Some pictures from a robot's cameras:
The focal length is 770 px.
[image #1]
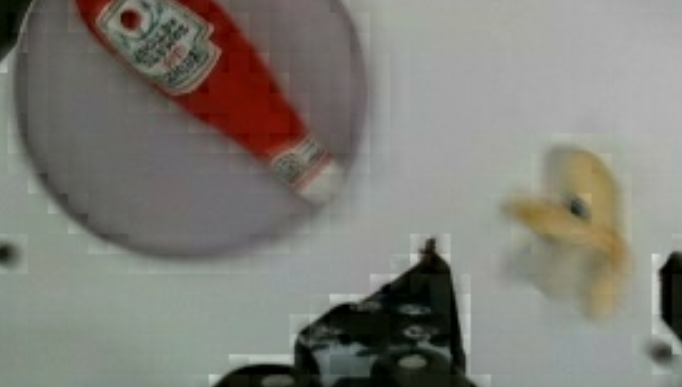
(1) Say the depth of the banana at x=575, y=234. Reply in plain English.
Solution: The distance between the lens and the banana at x=575, y=234 is 56.1 cm.
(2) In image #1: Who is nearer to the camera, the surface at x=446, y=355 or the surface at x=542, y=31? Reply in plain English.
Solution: For the surface at x=446, y=355 versus the surface at x=542, y=31, closer to the camera is the surface at x=446, y=355.
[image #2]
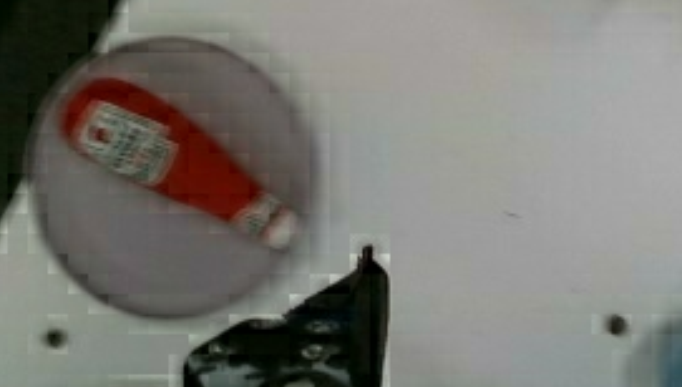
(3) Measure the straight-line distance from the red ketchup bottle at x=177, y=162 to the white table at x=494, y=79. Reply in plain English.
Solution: The estimated distance from the white table at x=494, y=79 to the red ketchup bottle at x=177, y=162 is 26.4 cm.
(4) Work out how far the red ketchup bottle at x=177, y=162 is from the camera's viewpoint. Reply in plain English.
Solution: From the lens, the red ketchup bottle at x=177, y=162 is about 60.0 cm away.
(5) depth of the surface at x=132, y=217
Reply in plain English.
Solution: The surface at x=132, y=217 appears at a camera distance of 63.6 cm.
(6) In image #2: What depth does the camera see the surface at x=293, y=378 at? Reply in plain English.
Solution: Seen from the camera, the surface at x=293, y=378 lies at a depth of 10.6 cm.
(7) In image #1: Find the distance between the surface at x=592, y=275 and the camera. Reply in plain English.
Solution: In camera coordinates, the surface at x=592, y=275 has a depth of 56.4 cm.
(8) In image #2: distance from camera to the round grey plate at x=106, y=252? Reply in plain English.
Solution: Relative to the camera, the round grey plate at x=106, y=252 sits at a depth of 63.6 cm.
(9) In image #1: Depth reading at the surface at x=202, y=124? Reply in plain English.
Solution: The surface at x=202, y=124 lies at roughly 56.5 cm from the camera.
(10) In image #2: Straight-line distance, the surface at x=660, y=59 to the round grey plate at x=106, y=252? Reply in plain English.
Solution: In the real scene, the surface at x=660, y=59 and the round grey plate at x=106, y=252 are separated by 48.3 cm, point to point.
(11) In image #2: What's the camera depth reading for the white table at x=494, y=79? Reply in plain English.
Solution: The depth of the white table at x=494, y=79 is 63.9 cm.
